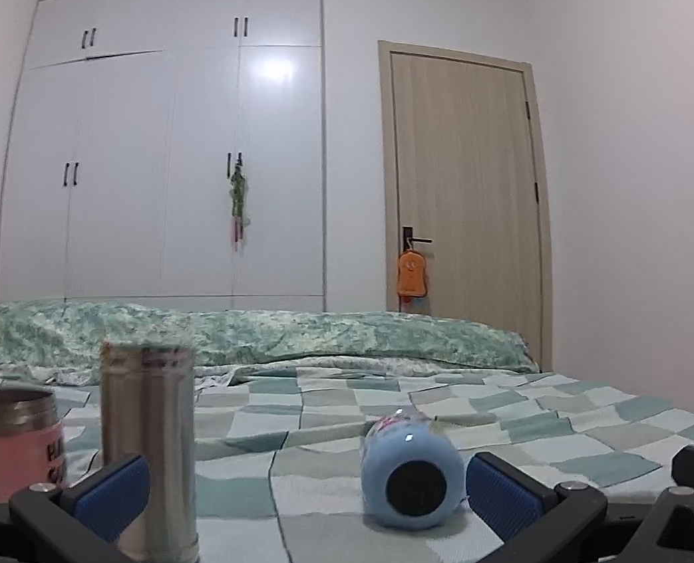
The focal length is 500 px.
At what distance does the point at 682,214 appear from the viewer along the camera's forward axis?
1.600m

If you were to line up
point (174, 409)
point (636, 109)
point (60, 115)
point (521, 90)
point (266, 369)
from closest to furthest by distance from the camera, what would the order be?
point (174, 409) < point (266, 369) < point (636, 109) < point (60, 115) < point (521, 90)

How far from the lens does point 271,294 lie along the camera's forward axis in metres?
2.317

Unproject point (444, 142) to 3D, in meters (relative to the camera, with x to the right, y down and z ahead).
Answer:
(0.512, -0.729, 2.503)

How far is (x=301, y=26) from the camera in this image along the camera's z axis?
8.041ft

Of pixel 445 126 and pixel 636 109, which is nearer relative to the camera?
pixel 636 109

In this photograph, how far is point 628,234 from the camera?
1943mm

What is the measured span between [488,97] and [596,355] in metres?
1.477

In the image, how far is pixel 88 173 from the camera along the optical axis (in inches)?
88.16

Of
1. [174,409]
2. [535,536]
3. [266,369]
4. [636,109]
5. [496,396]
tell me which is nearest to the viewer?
[535,536]

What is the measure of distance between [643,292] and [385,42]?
1.802 meters

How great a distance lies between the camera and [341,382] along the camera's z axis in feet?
3.292

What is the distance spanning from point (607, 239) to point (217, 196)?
1.854 m

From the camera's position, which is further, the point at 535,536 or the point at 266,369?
the point at 266,369

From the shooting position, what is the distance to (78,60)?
2269mm

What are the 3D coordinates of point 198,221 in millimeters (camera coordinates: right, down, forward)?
(-701, -297, 2297)

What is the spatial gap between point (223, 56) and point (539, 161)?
1778 mm

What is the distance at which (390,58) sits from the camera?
2500 mm

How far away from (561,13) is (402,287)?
1804 millimetres

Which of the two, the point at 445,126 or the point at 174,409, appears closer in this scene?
the point at 174,409

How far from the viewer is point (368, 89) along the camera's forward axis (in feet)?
8.100

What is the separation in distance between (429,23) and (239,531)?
284.2cm

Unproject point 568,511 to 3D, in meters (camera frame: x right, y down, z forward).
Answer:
(0.044, 0.043, 0.083)
